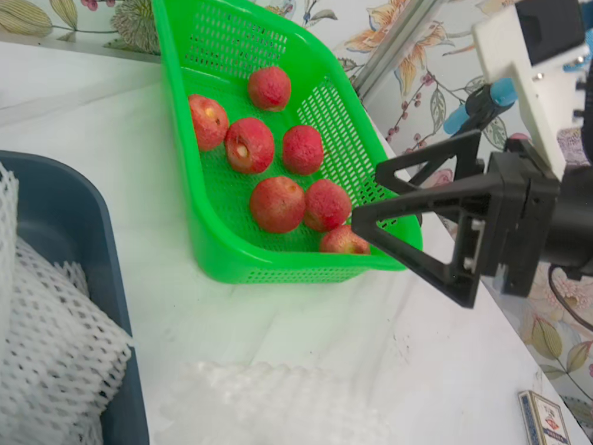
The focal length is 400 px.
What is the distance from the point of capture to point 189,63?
0.532 metres

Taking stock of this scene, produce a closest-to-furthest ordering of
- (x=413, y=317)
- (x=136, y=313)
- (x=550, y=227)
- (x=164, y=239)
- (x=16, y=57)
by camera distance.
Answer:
(x=550, y=227) < (x=136, y=313) < (x=164, y=239) < (x=16, y=57) < (x=413, y=317)

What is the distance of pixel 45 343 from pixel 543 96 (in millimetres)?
286

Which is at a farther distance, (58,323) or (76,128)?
(76,128)

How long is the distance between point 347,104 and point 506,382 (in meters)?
0.415

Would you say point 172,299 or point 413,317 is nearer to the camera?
point 172,299

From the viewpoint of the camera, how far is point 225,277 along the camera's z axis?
359mm

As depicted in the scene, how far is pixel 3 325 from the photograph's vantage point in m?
0.198

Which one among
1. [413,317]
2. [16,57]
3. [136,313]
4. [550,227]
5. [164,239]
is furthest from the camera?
[413,317]

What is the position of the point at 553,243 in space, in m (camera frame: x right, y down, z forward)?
(0.141, 0.012, 0.221)

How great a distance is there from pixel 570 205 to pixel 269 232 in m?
0.291

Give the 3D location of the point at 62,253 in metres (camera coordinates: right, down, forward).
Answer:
(-0.182, 0.023, 0.302)

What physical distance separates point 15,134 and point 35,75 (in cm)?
8.1

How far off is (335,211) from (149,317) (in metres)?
0.228

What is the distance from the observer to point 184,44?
514mm

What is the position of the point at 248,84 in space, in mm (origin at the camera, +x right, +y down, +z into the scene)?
(-67, -176, 559)

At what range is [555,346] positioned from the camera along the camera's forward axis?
2.161 ft

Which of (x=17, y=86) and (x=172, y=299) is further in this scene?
(x=17, y=86)

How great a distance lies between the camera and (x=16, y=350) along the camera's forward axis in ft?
0.646

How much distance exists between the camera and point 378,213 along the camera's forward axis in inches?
8.73

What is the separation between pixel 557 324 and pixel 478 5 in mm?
513

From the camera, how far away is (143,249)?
35.7cm

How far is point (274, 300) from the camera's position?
1.328 ft
